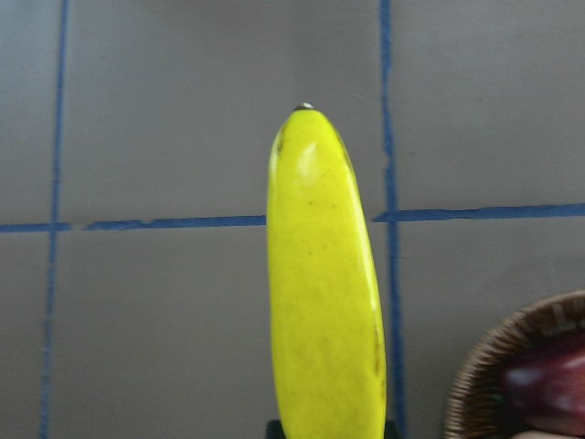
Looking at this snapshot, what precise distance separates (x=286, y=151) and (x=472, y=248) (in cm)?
28.2

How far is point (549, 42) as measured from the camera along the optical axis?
0.367 meters

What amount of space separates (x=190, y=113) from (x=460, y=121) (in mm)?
281

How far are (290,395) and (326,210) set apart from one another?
54 millimetres

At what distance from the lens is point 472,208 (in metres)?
0.372

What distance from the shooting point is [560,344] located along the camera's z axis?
302 millimetres

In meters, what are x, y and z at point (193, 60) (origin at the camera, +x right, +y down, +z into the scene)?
(-0.113, -0.177, 0.476)

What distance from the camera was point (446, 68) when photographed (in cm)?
39.1

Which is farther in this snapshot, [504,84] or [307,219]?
[504,84]

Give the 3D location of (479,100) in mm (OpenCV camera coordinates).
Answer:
(167, -106, 380)

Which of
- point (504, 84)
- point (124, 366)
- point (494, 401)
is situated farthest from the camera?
point (124, 366)

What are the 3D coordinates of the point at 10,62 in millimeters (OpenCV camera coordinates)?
(-379, -208, 563)

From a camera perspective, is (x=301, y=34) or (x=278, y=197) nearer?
(x=278, y=197)

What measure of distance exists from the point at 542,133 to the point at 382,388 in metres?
0.328

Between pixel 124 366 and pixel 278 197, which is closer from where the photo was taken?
pixel 278 197

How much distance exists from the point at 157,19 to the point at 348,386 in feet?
1.656

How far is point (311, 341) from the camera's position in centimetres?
11.9

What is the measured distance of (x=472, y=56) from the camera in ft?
1.265

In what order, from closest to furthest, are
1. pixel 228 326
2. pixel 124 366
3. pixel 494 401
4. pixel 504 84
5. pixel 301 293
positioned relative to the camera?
1. pixel 301 293
2. pixel 494 401
3. pixel 504 84
4. pixel 228 326
5. pixel 124 366

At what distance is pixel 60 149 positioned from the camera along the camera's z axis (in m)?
0.520

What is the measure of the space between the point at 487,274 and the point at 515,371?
86mm

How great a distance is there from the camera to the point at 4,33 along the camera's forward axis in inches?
22.56

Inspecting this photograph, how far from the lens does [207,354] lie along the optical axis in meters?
0.432
